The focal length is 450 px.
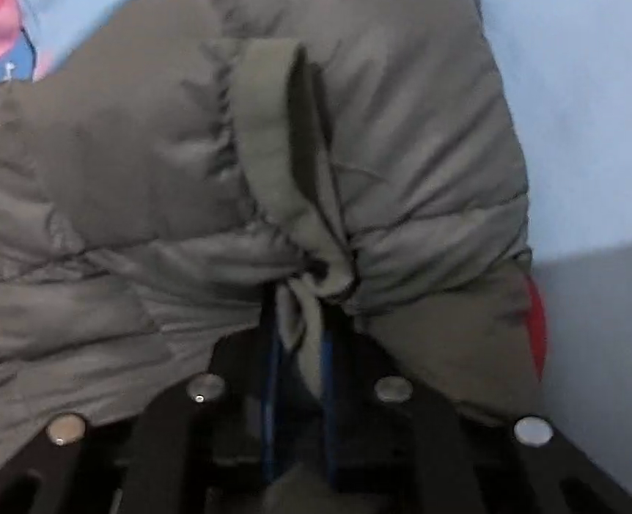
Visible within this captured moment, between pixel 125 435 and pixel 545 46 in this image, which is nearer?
pixel 125 435

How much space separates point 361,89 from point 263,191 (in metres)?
0.028

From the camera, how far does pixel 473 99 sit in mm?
89

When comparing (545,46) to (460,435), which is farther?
(545,46)

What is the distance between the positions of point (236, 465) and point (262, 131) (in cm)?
6.0

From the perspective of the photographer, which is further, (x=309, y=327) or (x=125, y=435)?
(x=309, y=327)

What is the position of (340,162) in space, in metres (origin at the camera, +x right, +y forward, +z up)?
(0.005, 0.090, 0.019)

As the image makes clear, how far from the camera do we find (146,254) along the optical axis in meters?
0.103

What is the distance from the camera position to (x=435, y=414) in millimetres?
73

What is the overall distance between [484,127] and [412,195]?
0.90 inches

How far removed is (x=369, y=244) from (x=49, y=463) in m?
0.074

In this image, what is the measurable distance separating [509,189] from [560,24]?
56 millimetres

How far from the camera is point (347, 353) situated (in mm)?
91

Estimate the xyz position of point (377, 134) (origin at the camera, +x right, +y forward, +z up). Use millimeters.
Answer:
(12, 87, 24)

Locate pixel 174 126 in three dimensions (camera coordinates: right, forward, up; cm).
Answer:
(-2.9, 8.7, 2.6)

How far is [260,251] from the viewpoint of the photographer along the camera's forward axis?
96mm

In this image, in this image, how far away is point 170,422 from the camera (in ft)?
0.233

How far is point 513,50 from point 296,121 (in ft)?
0.233

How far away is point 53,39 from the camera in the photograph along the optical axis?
268 millimetres

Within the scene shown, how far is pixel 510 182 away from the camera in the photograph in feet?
0.312

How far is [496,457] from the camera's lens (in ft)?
0.228
